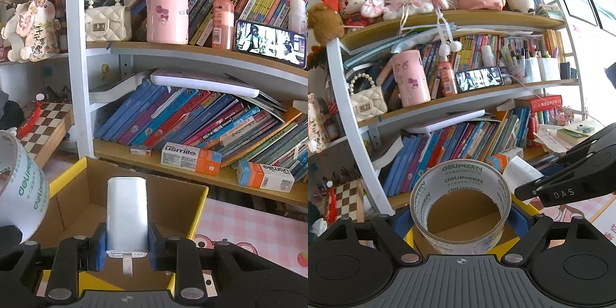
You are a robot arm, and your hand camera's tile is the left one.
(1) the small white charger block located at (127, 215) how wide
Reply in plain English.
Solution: My estimate is 2.5 centimetres.
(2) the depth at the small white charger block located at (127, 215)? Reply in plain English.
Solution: Maybe 13.2 centimetres.
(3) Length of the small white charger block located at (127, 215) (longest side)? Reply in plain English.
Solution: It's about 6.2 centimetres long.
